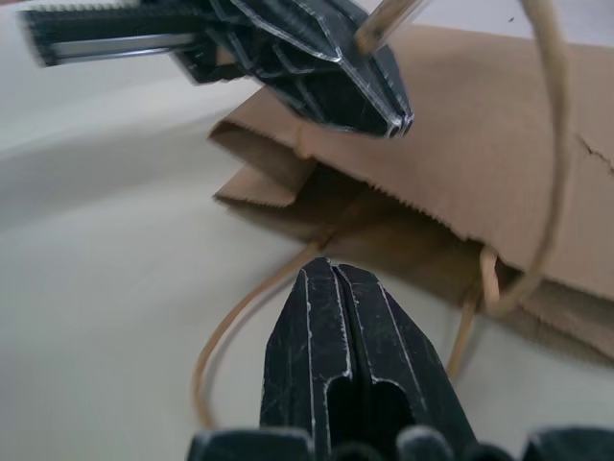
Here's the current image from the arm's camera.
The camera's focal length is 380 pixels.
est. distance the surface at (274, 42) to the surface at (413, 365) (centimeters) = 8.7
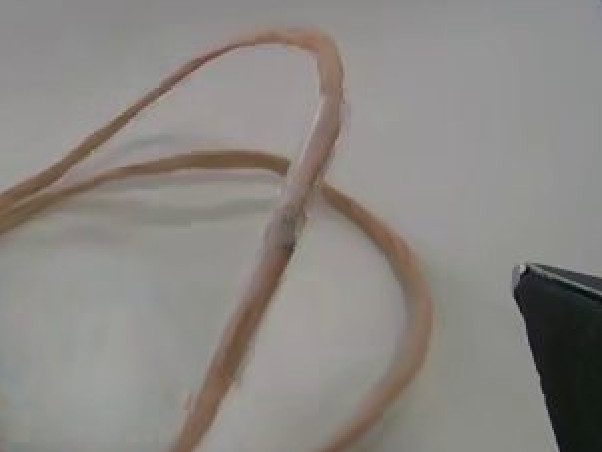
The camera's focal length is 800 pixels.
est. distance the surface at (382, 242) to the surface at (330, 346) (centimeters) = 2.7
